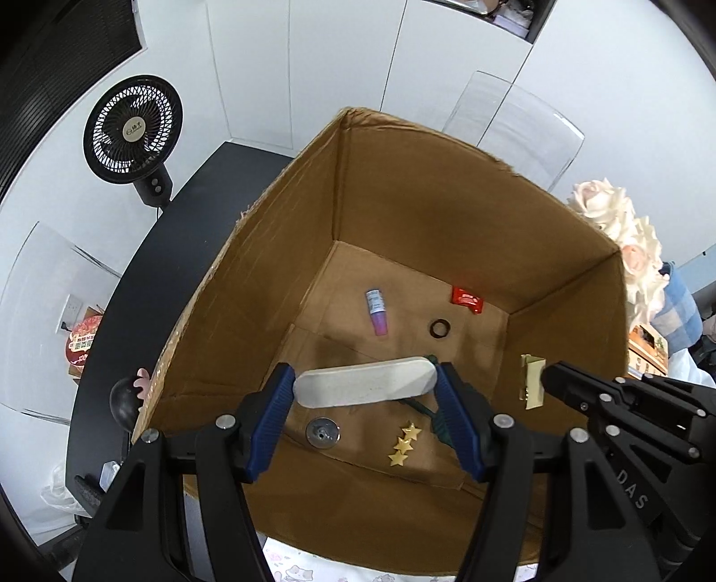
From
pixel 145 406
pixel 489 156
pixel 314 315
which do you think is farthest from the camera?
pixel 314 315

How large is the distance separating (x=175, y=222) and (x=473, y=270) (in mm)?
443

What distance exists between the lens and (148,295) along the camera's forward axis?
31.3cm

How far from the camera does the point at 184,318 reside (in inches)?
4.18

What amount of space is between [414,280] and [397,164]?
169 mm

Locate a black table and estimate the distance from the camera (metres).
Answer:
(134, 291), 0.311 metres

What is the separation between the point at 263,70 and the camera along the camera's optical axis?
79.9 cm

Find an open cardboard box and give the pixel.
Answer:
(403, 202)

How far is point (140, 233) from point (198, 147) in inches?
24.84

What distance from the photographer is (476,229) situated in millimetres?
245

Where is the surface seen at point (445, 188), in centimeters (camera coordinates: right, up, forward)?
(7.2, 9.3, 21.8)

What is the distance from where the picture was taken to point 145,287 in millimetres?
316

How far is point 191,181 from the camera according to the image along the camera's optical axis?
1.271 ft

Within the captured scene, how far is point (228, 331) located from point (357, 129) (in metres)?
0.182

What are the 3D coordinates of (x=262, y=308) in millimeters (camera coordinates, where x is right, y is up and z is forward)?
(-85, -10, 224)

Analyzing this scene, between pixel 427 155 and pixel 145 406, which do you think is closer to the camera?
pixel 145 406

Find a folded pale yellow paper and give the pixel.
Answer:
[531, 381]

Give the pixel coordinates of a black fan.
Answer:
(133, 130)

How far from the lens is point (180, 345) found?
106 mm

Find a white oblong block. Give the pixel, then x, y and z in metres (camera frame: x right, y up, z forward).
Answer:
[365, 388], at (0.001, -0.041, 0.117)

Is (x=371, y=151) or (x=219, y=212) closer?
(x=371, y=151)

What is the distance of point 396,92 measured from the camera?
80.4 centimetres
